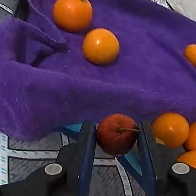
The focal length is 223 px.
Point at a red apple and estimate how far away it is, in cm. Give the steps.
Pixel: (117, 133)
Endpoints: (116, 156), (118, 113)
Size in pixels = sqrt((118 - 116)**2 + (156 - 113)**2) = 43 px
Actual size ~ 2.3 cm
Distance = focal length * actual size / size in pixels = 223 * 2.3 / 43 = 11.9 cm
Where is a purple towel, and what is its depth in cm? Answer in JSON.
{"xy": [137, 56], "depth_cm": 26.5}
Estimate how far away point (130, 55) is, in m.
0.259
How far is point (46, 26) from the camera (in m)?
0.199
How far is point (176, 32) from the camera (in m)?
0.376
